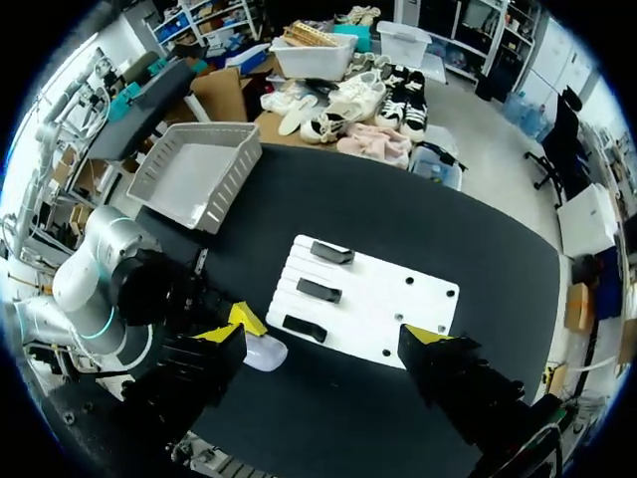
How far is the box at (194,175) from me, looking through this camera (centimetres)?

roughly 43.6 centimetres

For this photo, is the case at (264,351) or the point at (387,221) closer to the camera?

the case at (264,351)

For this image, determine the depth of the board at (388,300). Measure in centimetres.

roughly 31.4 centimetres

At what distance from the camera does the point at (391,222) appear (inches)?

roughly 14.0 inches

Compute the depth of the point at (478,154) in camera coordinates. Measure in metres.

roughly 1.266 metres

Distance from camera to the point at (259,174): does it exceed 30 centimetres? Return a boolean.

true

